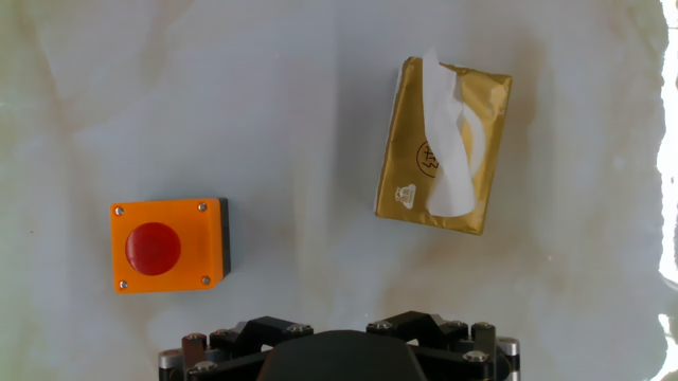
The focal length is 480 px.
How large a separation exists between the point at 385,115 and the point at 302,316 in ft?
0.66

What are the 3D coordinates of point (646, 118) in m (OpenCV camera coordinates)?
(0.279, -0.073, 0.441)

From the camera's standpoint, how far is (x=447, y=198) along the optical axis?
1.190ft

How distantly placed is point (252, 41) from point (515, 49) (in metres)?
0.24

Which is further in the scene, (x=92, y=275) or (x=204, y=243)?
(x=92, y=275)

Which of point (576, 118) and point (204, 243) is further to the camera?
point (576, 118)

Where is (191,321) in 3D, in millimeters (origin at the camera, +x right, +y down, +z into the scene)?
(-140, 115, 443)

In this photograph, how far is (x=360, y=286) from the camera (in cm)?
44.3

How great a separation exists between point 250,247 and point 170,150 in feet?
0.38

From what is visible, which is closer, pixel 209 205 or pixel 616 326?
pixel 209 205

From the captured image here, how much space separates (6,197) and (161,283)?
0.19 metres

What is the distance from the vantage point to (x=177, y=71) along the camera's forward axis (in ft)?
1.43

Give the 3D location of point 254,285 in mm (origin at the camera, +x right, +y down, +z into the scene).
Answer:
(-82, 81, 443)

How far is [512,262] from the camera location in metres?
0.44

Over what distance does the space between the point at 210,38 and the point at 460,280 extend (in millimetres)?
319

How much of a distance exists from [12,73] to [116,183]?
13.7 centimetres

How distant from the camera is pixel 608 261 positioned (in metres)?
0.45

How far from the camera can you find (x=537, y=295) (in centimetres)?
44.5

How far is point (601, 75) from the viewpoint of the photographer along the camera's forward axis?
439 millimetres

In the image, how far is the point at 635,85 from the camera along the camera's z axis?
44.0 cm

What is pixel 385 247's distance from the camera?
44.2 centimetres
